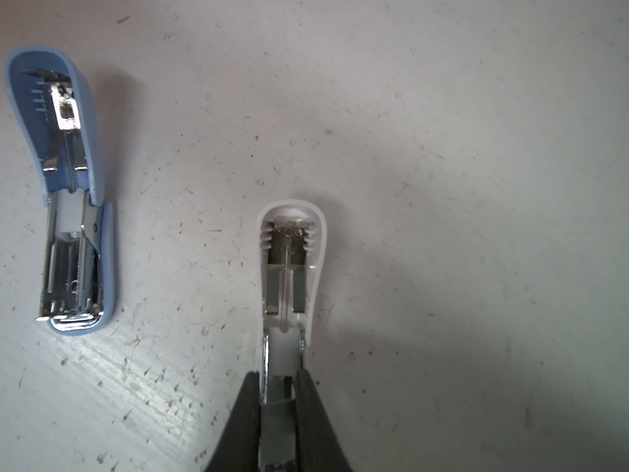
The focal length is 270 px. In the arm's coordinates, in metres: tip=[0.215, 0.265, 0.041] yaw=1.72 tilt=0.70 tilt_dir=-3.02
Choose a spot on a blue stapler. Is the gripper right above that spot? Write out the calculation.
Blue stapler: at (49, 92)
Where the gripper would land: (273, 370)
Error right in the image ≈ -0.095 m
Error up in the image ≈ 0.106 m
Image right, in the arm's axes = (cos(yaw), sin(yaw)) = (cos(1.72), sin(1.72)) = (-0.149, 0.989)
Image up, in the arm's axes = (-sin(yaw), cos(yaw)) = (-0.989, -0.149)
Move = error right · image right + error up · image up = -0.095 · (-0.149, 0.989) + 0.106 · (-0.989, -0.149) = (-0.091, -0.110) m
New position = tip + move = (0.215, 0.265) + (-0.091, -0.110) = (0.124, 0.155) m
Length of the move = √((-0.091)² + (-0.110)²) = 0.143 m
Lined up (within 0.02 m)? 0.143 ≥ 0.02, so no
